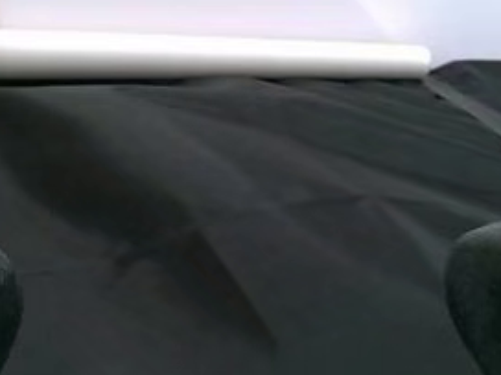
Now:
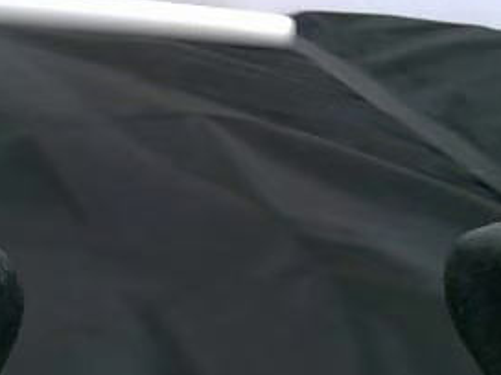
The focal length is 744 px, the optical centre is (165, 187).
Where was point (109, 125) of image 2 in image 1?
[282, 210]
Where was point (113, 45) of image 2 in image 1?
[267, 107]
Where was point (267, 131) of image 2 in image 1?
[449, 213]
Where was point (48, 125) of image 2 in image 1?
[221, 211]
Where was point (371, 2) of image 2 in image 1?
out of view
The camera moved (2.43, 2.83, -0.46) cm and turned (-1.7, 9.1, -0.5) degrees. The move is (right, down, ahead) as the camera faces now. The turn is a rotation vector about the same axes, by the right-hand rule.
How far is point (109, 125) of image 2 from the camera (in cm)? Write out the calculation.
In image 1: (282, 210)
Lens distortion: small
Without the rotation = (282, 210) rotated by (1.7, -9.1, 0.5) degrees = (163, 188)
Shift in y = 188 − 125 = 63 px
Pixels from centre = 188 − 187 = 1 px
Depth = (focal length × move down − pixels from centre × move ahead) / shift = (744 × 2.83 − 1 × (-0.46)) / 63 = (2105.52 − (-0.46)) / 63 = 2105.98 / 63 = 33.4 cm
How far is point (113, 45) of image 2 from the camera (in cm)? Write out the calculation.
In image 1: (267, 107)
Lens distortion: small
Without the rotation = (267, 107) rotated by (1.7, -9.1, 0.5) degrees = (149, 86)
Shift in y = 86 − 45 = 41 px
Pixels from centre = 86 − 187 = -101 px
Depth = (focal length × move down − pixels from centre × move ahead) / shift = (744 × 2.83 − (-101) × (-0.46)) / 41 = (2105.52 − 46.46) / 41 = 2059.06 / 41 = 50.2 cm
